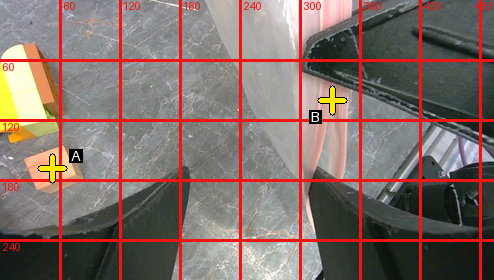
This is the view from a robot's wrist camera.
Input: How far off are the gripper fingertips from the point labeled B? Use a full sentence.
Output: Right now, the point labeled B is 2.6 inches from the gripper tips.
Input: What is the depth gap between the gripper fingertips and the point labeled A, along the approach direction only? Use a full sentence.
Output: Looking down the gripper's axis, the fingertips are behind the point labeled A by 1.5 inches.
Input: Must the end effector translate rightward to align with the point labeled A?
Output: no
